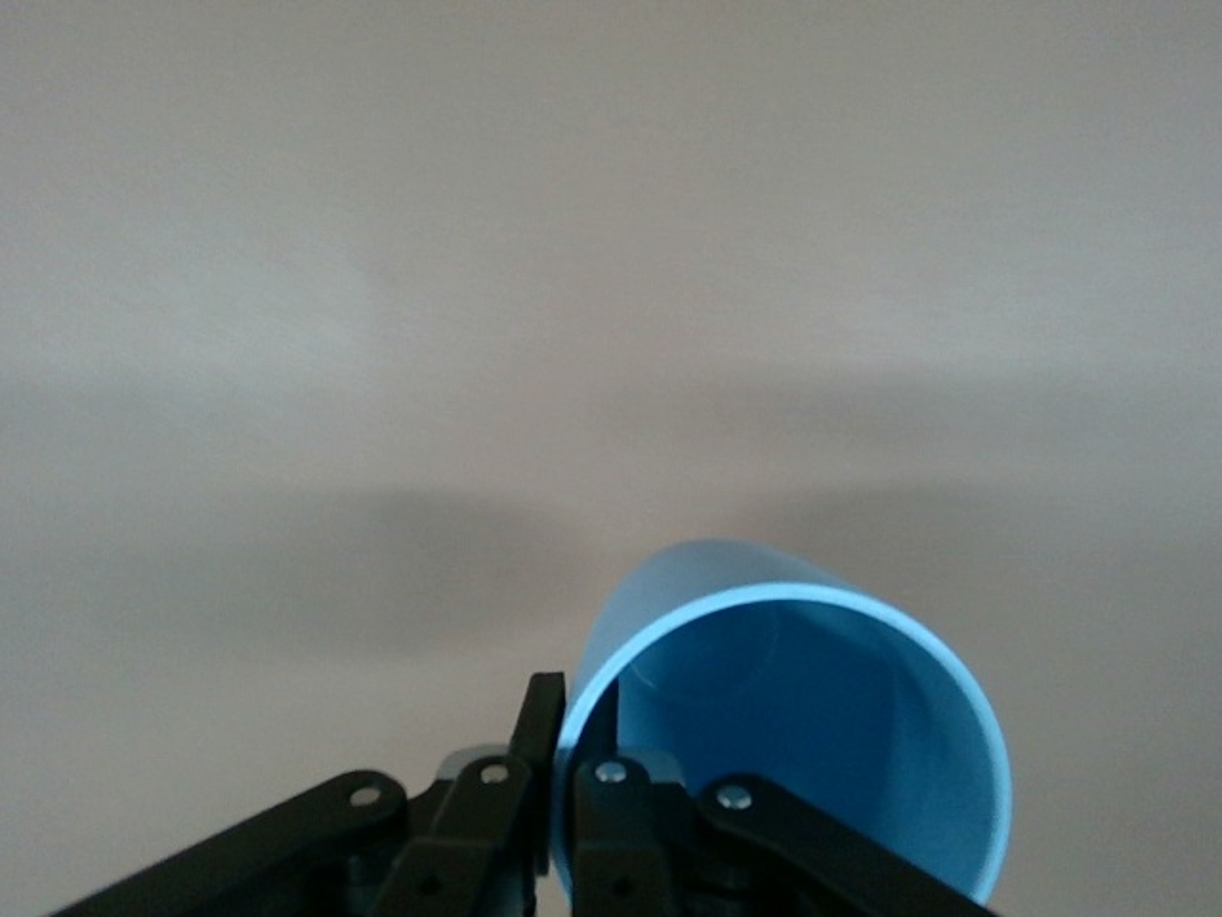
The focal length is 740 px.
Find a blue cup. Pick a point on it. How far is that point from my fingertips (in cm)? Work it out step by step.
Where the fingertips would meet: at (570, 746), depth ≈ 16.4 cm
Blue cup: at (753, 663), depth ≈ 25.5 cm
Forward = object depth - fingertip depth = 25.5 - 16.4 = 9.1 cm
Right of the fingertips ≈ 5.7 cm
Down from the fingertips ≈ 0.6 cm
Straight-line distance = √(forward² + right² + down²) = √(9.1² + 5.7² + 0.6²) = 10.8 cm
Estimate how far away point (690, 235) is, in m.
0.326
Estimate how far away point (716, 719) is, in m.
0.239
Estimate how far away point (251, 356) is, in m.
0.322
